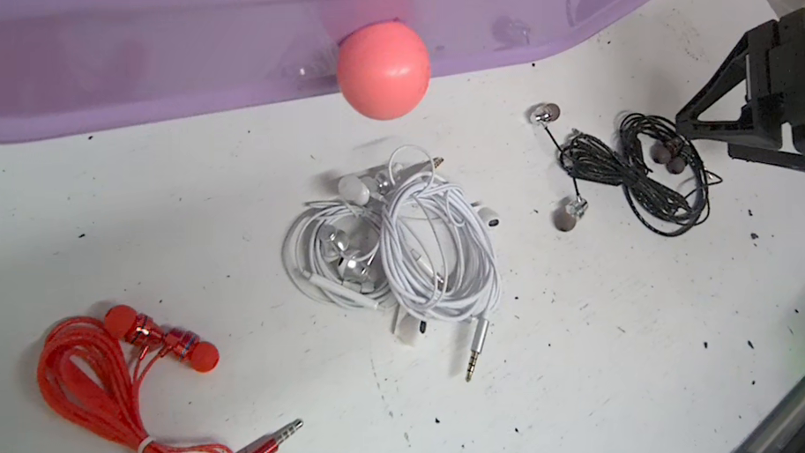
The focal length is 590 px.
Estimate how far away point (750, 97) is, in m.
0.359
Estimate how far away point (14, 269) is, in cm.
24.4
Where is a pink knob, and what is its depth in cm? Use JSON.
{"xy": [383, 54], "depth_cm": 14.3}
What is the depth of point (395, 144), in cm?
34.8
